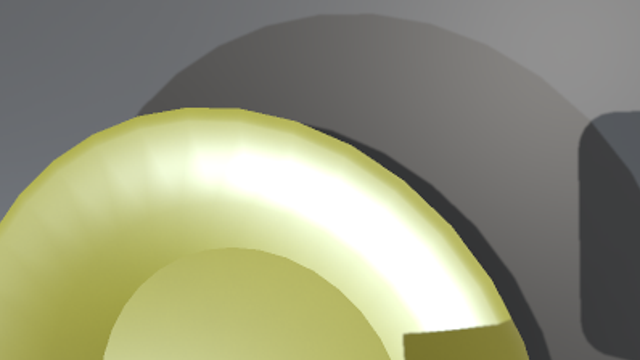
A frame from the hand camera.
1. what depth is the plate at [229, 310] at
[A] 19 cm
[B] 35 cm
[A] 19 cm
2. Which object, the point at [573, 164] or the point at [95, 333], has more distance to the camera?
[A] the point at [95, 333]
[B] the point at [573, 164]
[A] the point at [95, 333]
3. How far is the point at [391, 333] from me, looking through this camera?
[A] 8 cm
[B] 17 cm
[B] 17 cm
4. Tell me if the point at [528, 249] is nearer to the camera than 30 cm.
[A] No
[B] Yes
[B] Yes
